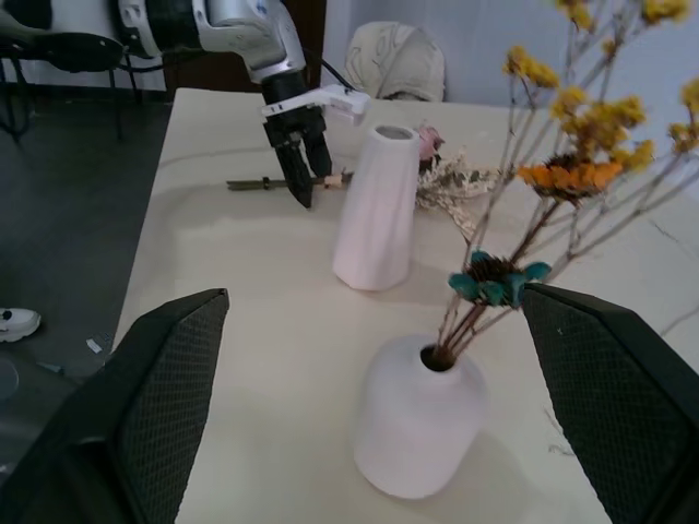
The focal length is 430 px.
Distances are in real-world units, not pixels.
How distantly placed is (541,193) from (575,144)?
0.023 m

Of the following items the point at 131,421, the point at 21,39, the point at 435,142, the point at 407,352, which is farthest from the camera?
the point at 435,142

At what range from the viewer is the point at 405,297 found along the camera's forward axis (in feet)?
1.370

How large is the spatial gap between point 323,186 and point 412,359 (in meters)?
0.344

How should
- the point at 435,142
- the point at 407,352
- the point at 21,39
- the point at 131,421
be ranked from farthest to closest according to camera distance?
the point at 435,142 → the point at 21,39 → the point at 407,352 → the point at 131,421

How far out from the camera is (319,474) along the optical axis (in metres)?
0.273

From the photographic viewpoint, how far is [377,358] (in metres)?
0.252

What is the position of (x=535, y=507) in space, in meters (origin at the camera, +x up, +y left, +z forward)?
(-0.160, -0.125, 0.274)

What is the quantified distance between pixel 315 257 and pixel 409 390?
0.231 meters

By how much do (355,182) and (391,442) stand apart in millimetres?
209

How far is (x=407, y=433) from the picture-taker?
238 millimetres

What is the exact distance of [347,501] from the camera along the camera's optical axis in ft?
0.859

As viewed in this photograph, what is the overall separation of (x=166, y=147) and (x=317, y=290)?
31.9cm

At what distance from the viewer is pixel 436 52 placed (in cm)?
127.2

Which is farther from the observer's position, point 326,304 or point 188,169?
point 188,169

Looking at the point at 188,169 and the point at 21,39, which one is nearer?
the point at 21,39

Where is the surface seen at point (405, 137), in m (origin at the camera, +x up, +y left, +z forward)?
(0.102, -0.053, 0.358)

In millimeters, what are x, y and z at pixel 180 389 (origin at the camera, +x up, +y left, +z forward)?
(-22, 28, 73)

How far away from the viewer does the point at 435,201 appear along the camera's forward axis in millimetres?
545

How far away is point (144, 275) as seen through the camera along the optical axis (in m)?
0.390

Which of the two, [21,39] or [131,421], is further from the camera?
[21,39]

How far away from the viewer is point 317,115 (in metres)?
0.464
